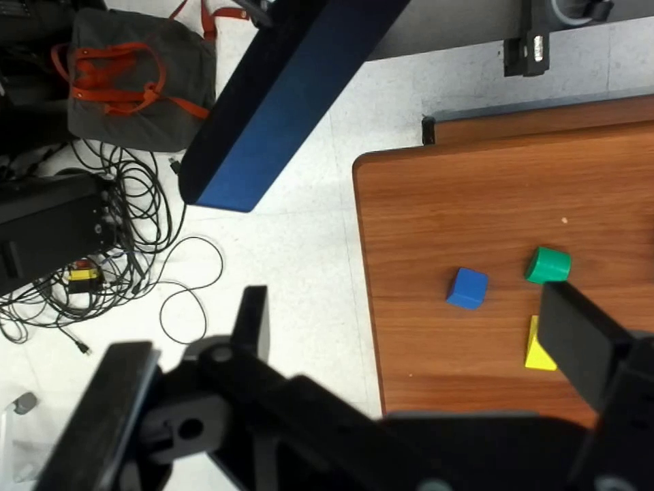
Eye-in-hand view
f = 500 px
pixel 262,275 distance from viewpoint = 1.53 metres.
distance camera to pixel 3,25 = 1.14 metres.
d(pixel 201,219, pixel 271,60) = 1.36 metres.
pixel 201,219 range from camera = 1.53 metres.
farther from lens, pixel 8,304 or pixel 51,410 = Pixel 51,410.
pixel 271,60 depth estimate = 0.22 metres.
